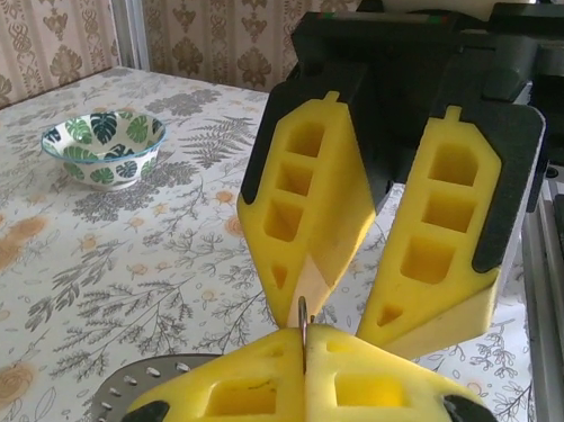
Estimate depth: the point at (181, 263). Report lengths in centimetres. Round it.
38 centimetres
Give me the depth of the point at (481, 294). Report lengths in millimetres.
93 millimetres
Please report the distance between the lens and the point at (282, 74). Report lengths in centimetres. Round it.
77 centimetres
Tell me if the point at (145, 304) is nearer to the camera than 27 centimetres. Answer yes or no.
no
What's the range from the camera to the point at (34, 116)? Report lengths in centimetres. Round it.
62 centimetres
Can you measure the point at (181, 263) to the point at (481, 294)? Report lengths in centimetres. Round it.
32 centimetres
